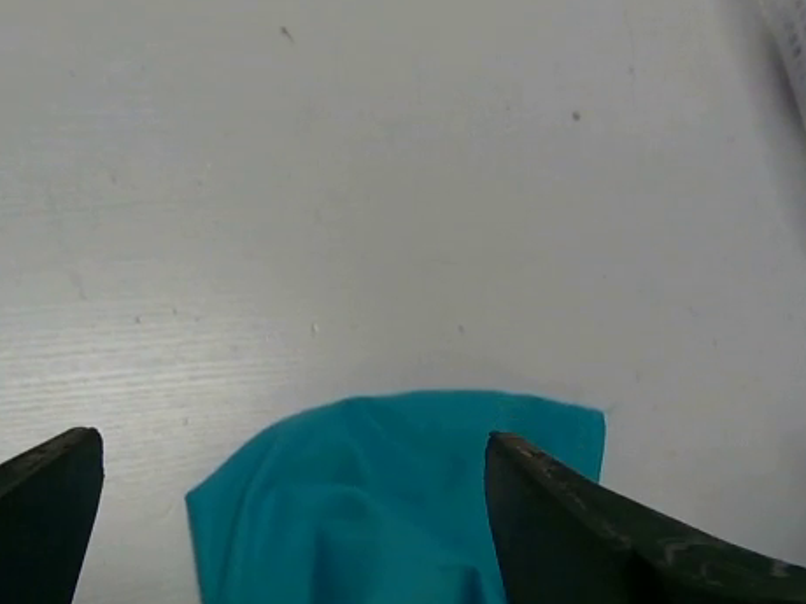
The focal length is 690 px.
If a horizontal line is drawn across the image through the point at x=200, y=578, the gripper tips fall above it.
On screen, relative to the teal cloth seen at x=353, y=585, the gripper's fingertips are higher.
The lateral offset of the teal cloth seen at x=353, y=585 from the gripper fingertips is 2 centimeters to the right.
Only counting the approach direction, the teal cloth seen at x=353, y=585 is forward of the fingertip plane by 4 centimeters.
